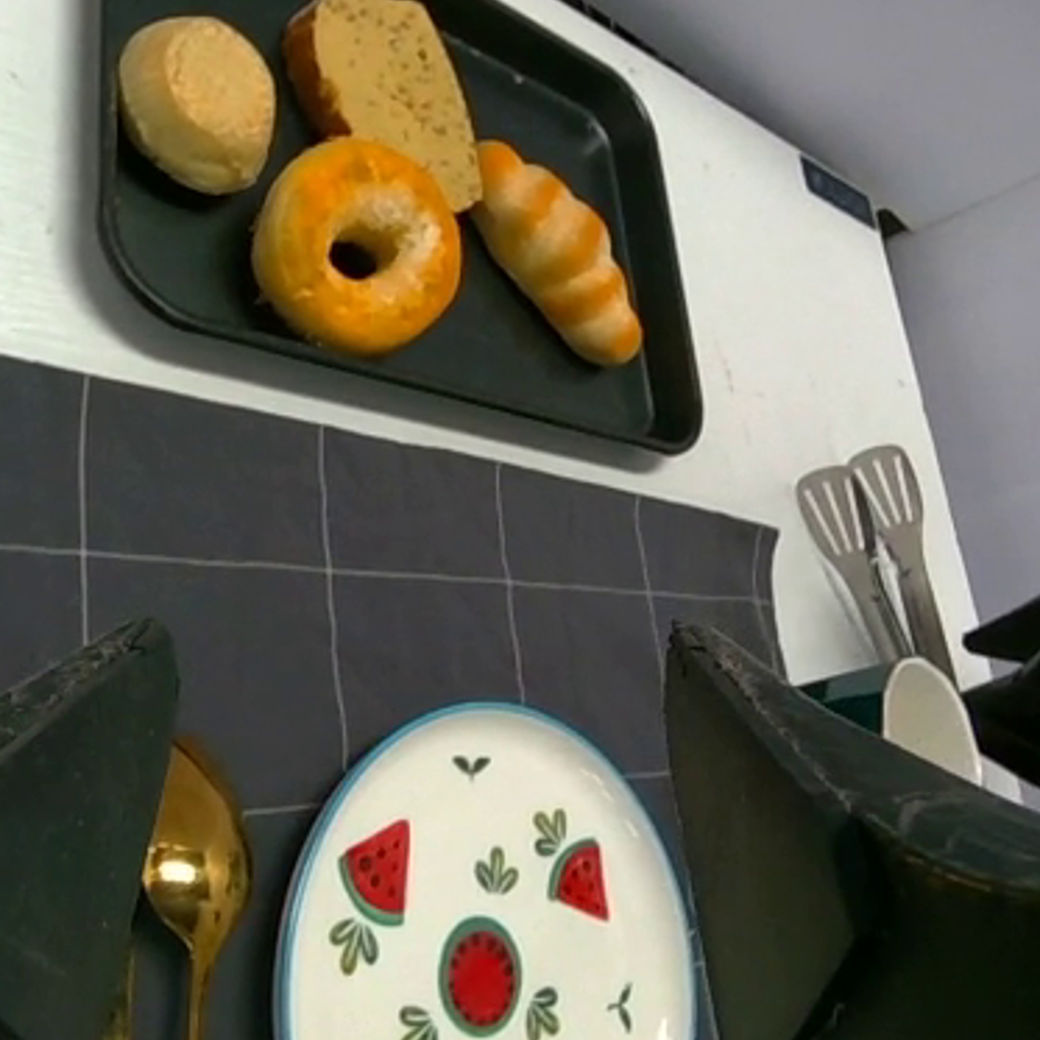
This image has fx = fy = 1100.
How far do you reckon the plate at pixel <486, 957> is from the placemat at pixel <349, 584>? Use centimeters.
The vector from the plate at pixel <486, 957> to the placemat at pixel <349, 584> has a length of 15.1 cm.
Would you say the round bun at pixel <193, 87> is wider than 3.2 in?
no
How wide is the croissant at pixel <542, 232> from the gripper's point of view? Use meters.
The real width of the croissant at pixel <542, 232> is roughly 0.052 m.
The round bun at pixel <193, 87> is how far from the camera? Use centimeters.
The camera sees the round bun at pixel <193, 87> at a depth of 39.9 cm.
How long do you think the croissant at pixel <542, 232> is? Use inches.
Judging from the image, the croissant at pixel <542, 232> is about 4.9 in long.
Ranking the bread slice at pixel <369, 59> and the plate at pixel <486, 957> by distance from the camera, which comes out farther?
Checking the bread slice at pixel <369, 59> against the plate at pixel <486, 957>, the farther from the camera turns out to be the bread slice.
